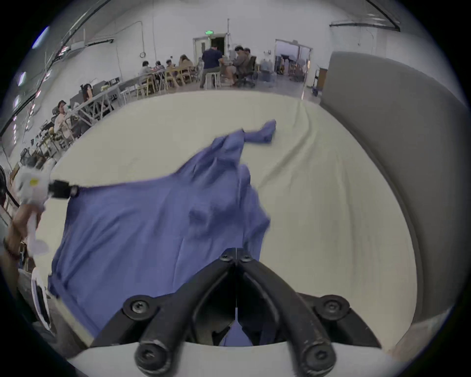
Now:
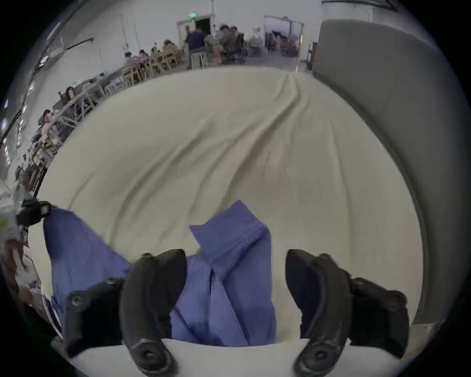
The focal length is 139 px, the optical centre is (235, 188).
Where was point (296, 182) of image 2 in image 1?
[312, 193]
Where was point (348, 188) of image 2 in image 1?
[349, 199]
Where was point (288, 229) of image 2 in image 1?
[310, 224]
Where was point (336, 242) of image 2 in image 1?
[343, 235]
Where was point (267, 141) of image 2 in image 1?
[289, 163]
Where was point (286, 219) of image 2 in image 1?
[308, 217]
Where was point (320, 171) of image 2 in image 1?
[329, 187]
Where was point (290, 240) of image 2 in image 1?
[312, 231]
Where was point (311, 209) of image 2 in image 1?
[324, 212]
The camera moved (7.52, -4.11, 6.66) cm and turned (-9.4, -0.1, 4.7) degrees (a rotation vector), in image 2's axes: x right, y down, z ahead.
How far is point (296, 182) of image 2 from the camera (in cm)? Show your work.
Match in image 1: (312, 193)
Lens distortion: too large to triangulate
Depth ≈ 22.3 cm
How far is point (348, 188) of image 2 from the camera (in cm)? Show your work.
Match in image 1: (349, 199)
Lens distortion: too large to triangulate
Depth ≈ 21.3 cm
